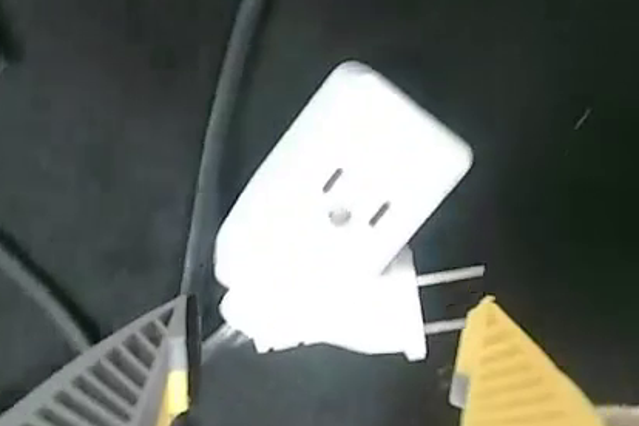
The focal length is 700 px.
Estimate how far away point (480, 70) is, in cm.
14.6
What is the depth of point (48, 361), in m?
0.179
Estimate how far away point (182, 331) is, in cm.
11.5
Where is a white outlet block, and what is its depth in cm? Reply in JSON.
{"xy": [349, 202], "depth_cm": 14.5}
